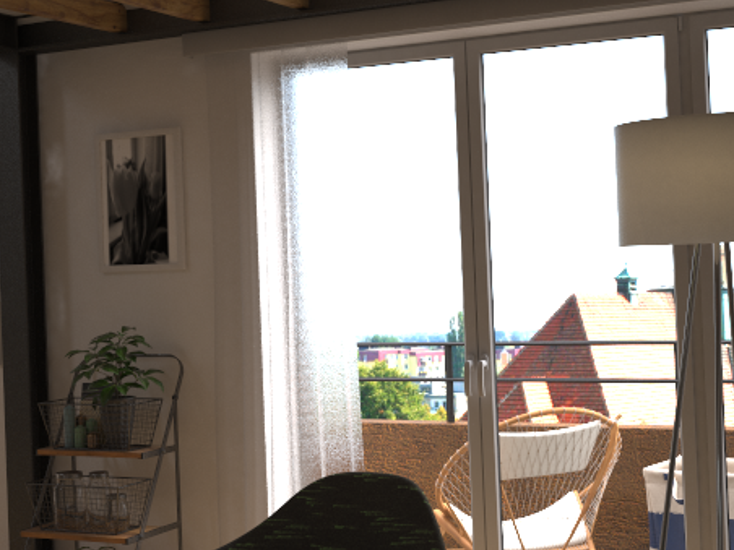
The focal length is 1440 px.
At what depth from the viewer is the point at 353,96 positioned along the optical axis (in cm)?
569

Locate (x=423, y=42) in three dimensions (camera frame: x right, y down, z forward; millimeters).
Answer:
(214, -896, 5557)

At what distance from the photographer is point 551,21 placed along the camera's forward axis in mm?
5196

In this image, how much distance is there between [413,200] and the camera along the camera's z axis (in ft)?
18.4

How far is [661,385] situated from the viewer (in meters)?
5.23

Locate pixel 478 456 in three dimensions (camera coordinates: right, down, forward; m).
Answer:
(0.42, 0.69, 5.50)

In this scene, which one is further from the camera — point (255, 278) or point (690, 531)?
point (255, 278)

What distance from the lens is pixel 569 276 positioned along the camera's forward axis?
17.6 ft

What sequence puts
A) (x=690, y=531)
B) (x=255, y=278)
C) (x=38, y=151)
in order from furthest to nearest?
(x=38, y=151)
(x=255, y=278)
(x=690, y=531)

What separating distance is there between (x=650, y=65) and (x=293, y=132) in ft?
4.38

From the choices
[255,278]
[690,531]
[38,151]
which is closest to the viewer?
[690,531]

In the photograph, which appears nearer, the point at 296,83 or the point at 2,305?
the point at 296,83

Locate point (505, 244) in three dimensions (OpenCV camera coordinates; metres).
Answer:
(0.52, -0.12, 5.45)

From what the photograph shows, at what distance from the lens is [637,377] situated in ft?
17.3

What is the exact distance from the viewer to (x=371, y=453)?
5703 millimetres

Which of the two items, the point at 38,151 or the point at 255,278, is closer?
the point at 255,278

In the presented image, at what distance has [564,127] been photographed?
5.35 m

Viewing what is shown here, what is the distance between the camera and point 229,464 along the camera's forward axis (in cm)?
563

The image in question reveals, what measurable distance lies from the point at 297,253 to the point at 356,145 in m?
0.53

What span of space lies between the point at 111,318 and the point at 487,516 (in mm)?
1730

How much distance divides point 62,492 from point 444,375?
1.54 meters

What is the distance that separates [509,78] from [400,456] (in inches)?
59.7

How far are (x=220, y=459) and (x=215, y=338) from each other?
48cm
